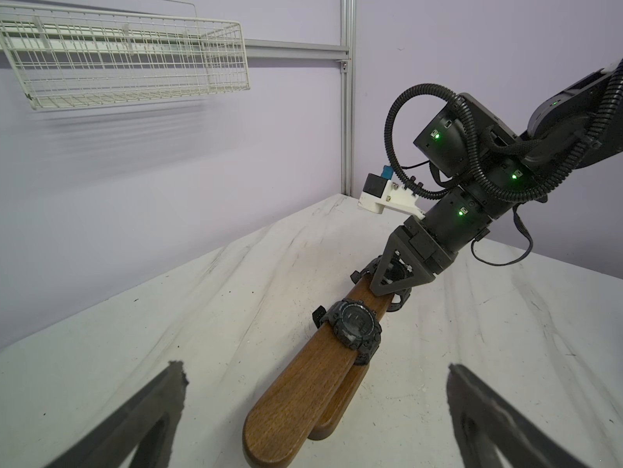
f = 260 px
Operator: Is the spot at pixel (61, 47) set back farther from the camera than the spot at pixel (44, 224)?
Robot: nope
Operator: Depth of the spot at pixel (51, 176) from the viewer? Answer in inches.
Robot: 17
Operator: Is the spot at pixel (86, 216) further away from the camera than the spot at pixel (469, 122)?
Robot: yep
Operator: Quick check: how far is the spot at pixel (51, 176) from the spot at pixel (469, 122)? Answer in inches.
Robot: 23
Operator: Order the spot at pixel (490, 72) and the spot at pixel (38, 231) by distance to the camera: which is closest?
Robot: spot at pixel (38, 231)
